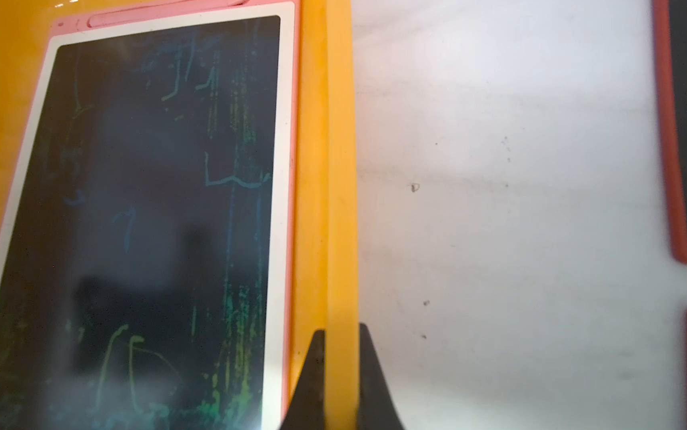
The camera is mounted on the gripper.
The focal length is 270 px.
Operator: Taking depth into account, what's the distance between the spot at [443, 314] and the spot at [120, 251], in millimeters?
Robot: Roughly 152 millimeters
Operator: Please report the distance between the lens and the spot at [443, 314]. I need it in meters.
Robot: Roughly 0.126 meters
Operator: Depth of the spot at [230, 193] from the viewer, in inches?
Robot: Roughly 4.8 inches
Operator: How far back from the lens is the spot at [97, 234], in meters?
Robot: Roughly 0.123 meters
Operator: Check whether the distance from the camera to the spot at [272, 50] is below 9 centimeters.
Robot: Nope
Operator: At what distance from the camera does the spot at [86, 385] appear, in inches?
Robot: Roughly 4.7 inches
